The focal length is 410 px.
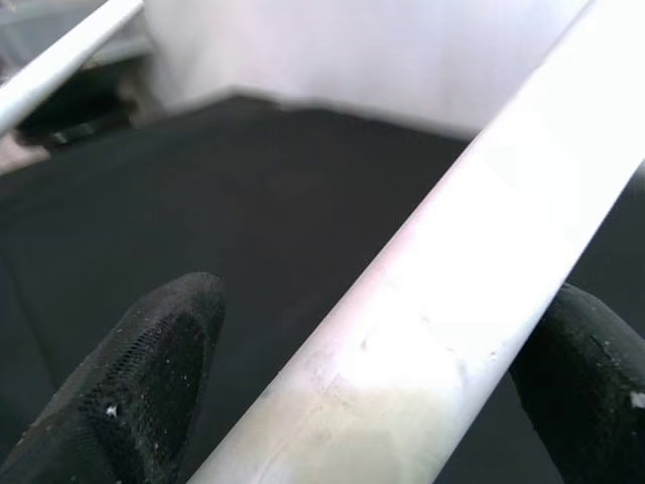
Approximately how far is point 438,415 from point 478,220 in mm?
36

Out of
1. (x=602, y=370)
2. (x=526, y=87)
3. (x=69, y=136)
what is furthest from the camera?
(x=69, y=136)

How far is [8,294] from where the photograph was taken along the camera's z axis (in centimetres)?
29.3

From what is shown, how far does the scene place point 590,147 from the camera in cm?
8.3

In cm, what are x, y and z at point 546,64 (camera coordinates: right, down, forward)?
(5.2, -4.0, 9.5)

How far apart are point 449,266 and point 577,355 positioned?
0.082 feet

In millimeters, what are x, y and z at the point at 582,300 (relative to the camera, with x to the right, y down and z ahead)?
(47, 12, 74)

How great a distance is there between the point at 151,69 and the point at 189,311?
2.940 feet

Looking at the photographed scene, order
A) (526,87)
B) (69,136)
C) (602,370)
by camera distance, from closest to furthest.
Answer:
(602,370)
(526,87)
(69,136)

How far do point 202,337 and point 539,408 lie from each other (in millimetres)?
67

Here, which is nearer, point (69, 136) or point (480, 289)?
point (480, 289)

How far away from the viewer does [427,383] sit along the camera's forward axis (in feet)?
0.22

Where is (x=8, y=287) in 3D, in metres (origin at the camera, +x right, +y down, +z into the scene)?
(-0.232, 0.037, 0.301)

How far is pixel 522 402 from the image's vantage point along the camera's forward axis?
84 mm

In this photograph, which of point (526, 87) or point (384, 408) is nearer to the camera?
point (384, 408)

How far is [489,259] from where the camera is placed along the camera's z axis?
0.244 ft

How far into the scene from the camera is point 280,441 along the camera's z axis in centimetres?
6.6

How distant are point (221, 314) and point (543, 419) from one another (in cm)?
7.0

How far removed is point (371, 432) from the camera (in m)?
0.07

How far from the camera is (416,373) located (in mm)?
68

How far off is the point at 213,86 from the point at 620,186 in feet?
2.60

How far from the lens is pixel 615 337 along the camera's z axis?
0.07 metres
